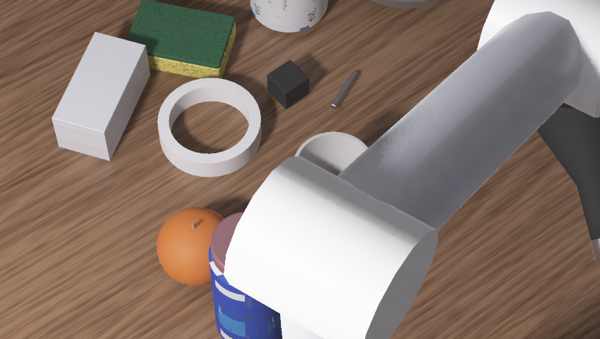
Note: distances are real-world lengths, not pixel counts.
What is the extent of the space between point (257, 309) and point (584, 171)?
0.291 meters

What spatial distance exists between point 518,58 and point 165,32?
23.22 inches

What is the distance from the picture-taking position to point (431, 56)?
1.498m

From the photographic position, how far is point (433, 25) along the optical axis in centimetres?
151.9

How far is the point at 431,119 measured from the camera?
0.903 m

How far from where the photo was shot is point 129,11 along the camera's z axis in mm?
1530

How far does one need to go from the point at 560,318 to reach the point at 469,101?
476 mm

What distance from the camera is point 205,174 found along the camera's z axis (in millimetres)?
1422

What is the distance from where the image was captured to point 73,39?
1.512m

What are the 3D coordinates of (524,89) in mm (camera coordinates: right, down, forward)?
(140, -50, 946)

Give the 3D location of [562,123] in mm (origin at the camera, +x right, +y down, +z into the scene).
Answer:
(213, -37, 1236)

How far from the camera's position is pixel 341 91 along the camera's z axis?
146.9 cm

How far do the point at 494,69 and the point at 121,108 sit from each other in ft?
1.831

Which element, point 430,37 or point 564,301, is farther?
point 430,37

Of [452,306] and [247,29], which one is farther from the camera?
[247,29]

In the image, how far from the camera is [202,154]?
4.627 ft

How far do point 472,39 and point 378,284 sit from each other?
745 millimetres

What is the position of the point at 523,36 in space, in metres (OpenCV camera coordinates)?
(0.144, -0.086, 0.977)

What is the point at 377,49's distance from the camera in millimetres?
1504

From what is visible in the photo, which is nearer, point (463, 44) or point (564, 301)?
point (564, 301)

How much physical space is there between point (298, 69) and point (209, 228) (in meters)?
0.212
